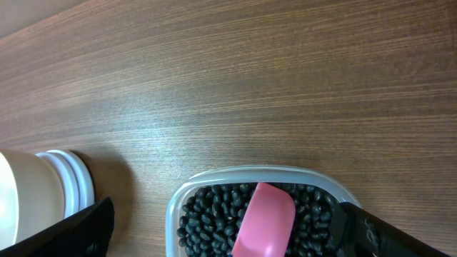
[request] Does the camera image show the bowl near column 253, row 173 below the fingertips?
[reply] No.
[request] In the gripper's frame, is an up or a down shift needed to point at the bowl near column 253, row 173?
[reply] To aim directly at the bowl near column 253, row 173, the end effector must shift, in its own frame, down.
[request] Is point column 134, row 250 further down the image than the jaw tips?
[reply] Yes.
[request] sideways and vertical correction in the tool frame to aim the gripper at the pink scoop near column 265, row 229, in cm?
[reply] Shift 3 centimetres to the right and 6 centimetres down.
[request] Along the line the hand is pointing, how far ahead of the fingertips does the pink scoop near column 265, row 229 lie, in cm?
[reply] About 5 centimetres.
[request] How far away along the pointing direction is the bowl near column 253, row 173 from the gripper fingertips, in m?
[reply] Roughly 0.08 metres.
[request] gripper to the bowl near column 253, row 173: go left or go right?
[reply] Confirmed: right.
